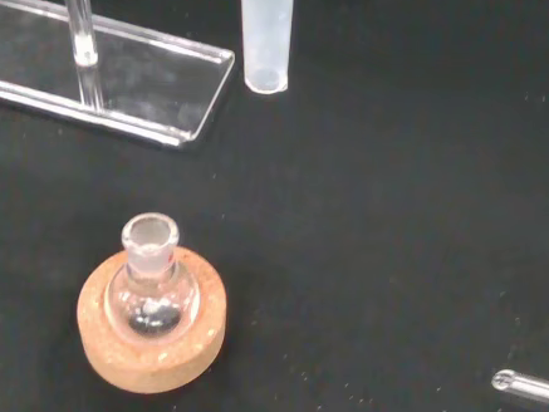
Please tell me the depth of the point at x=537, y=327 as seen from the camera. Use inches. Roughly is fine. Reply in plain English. 18 inches.
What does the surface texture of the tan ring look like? Speckled and grainy, like cork
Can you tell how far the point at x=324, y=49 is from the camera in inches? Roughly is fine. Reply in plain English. I'd say 24 inches.
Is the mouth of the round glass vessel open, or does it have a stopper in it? Its mouth is open, with no stopper in it.
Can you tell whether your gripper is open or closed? No, the gripper isn't clearly visible.
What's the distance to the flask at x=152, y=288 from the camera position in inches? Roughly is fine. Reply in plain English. The flask at x=152, y=288 sits about 16 inches away.
